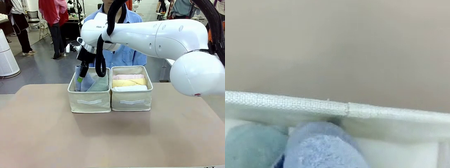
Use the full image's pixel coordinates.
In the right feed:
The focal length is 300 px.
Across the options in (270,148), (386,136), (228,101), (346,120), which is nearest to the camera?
(228,101)

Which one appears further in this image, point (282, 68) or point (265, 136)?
point (282, 68)

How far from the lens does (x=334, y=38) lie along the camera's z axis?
1.087 ft

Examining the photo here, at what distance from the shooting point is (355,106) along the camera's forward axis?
0.178 metres

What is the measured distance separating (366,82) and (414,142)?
0.272 ft

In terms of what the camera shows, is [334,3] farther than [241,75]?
Yes

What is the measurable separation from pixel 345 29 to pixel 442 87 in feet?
0.427

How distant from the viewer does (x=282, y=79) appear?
12.45 inches

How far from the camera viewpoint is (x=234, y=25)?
1.049ft

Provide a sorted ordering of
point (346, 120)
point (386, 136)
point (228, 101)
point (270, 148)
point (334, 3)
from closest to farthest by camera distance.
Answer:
point (228, 101)
point (346, 120)
point (270, 148)
point (386, 136)
point (334, 3)

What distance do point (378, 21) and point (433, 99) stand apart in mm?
108

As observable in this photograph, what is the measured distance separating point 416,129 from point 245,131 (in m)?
0.160

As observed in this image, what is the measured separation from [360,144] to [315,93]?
0.238 ft

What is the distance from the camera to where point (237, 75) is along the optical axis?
311 millimetres

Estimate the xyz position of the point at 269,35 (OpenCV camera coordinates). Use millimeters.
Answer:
(-75, -54, 323)

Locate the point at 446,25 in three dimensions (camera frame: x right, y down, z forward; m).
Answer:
(0.137, -0.072, 0.352)

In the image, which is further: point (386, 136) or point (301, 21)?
point (301, 21)

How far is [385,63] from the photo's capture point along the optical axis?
333mm

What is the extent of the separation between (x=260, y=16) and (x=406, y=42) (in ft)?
0.556

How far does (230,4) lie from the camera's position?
1.062 ft

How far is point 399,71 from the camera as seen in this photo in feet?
1.096

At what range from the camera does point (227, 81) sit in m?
0.309

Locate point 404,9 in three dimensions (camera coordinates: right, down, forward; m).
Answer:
(0.082, -0.089, 0.349)
